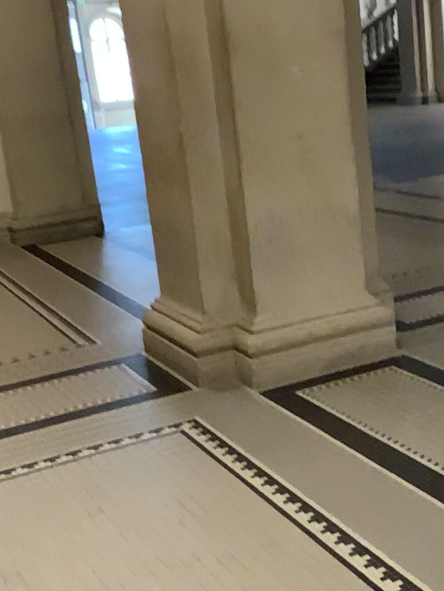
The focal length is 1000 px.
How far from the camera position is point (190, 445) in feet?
11.8

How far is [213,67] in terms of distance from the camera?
13.1ft

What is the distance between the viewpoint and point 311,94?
4132 mm

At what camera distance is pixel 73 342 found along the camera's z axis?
16.5ft

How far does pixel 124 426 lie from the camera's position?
152 inches

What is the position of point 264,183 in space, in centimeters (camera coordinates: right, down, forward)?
(18, -46, 411)

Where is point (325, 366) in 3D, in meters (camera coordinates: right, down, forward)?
(0.44, 0.30, 4.22)

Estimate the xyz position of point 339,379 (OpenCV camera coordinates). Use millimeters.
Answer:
(482, 347, 4080)

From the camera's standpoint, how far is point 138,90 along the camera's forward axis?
14.2ft

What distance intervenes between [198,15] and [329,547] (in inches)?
86.3

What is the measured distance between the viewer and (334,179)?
4.27 meters

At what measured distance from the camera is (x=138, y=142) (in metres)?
4.47

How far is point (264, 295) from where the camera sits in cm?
421
